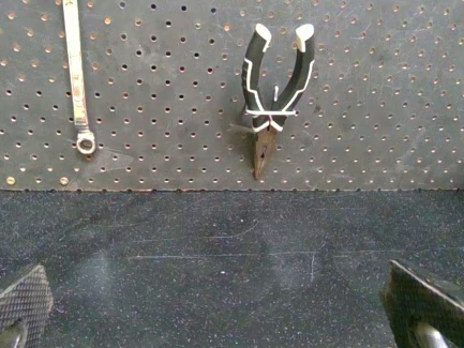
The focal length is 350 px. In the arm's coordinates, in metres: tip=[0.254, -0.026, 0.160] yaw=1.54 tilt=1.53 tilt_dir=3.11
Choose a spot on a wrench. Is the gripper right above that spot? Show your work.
Wrench: at (73, 60)
Going straight down, the gripper lands: below the picture
Gap right in the picture ~ -0.135 m
Gap up in the picture ~ 0.232 m
Picture right, in the arm's axes = (cos(yaw), sin(yaw)) = (cos(1.54), sin(1.54)) = (0.031, 1.000)
Picture up, in the arm's axes = (-sin(yaw), cos(yaw)) = (-1.000, 0.031)
Move = gap right * picture right + gap up * picture up = -0.135 * (0.031, 1.000) + 0.232 * (-1.000, 0.031) = (-0.236, -0.128) m
Target = tip + move = (0.254, -0.026) + (-0.236, -0.128) = (0.018, -0.154) m
Length of the move = sqrt((-0.236)**2 + (-0.128)**2) = 0.268 m
Lined up (within 0.02 m)? 0.268 >= 0.02, so no
